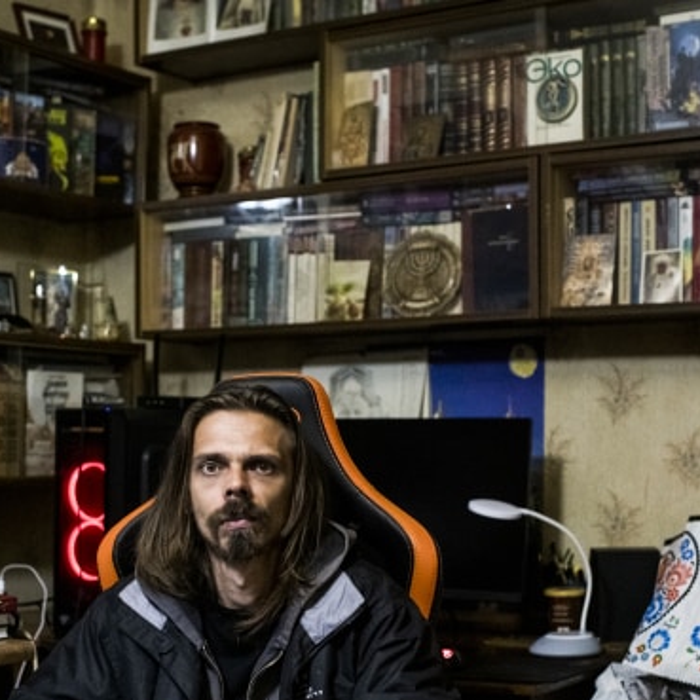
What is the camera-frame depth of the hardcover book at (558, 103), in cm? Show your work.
Edge pixels: (553, 51), (553, 144)
Physical size across the view: about 20.7 cm
Size in the image = 144 - 51 = 93 px
Focal length: about 1420 px
Distance from the camera = focal length * physical size / size in the image = 1420 * 20.7 / 93 = 316.1 cm
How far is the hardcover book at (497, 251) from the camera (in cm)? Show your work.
Edge pixels: (495, 206), (500, 314)
Physical size across the view: about 24.4 cm
Size in the image = sqrt((500 - 495)^2 + (314 - 206)^2) = 108 px
Distance from the camera = focal length * physical size / size in the image = 1420 * 24.4 / 108 = 320.8 cm
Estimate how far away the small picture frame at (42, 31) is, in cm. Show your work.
Edge pixels: (14, 18), (78, 36)
Physical size across the view: about 18.1 cm
Size in the image = sqrt((78 - 14)^2 + (36 - 18)^2) = 66 px
Distance from the camera = focal length * physical size / size in the image = 1420 * 18.1 / 66 = 389.4 cm
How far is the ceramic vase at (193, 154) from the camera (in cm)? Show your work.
Edge pixels: (197, 120), (197, 196)
Physical size across the view: about 19.8 cm
Size in the image = 196 - 120 = 76 px
Distance from the camera = focal length * physical size / size in the image = 1420 * 19.8 / 76 = 369.9 cm
